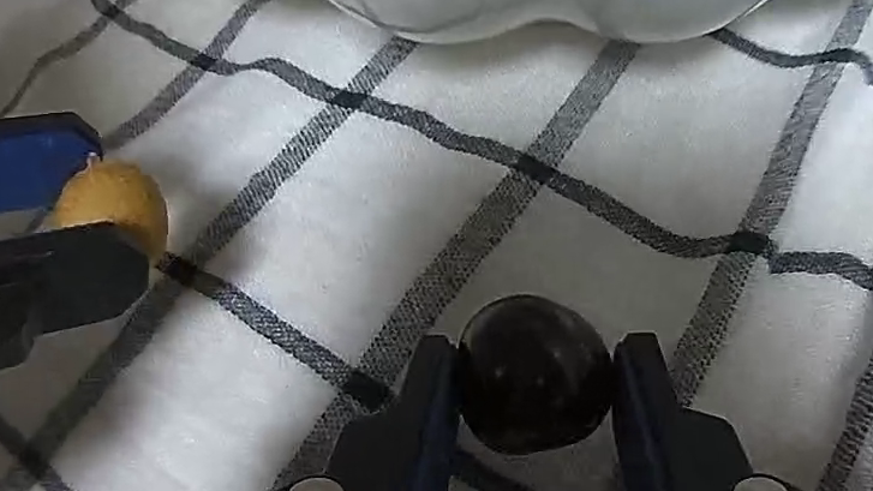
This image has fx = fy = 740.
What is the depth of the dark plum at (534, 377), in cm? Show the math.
True span ≈ 2.5 cm
Edges: (523, 294), (545, 450)
Apparent span = √((545 − 523)² + (450 − 294)²) = 158 px
Depth = focal length × true span ÷ apparent span = 740 × 2.5 ÷ 158 = 11.7 cm
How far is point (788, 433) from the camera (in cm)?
12.8
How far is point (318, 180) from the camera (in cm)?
17.1
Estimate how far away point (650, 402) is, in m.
0.10
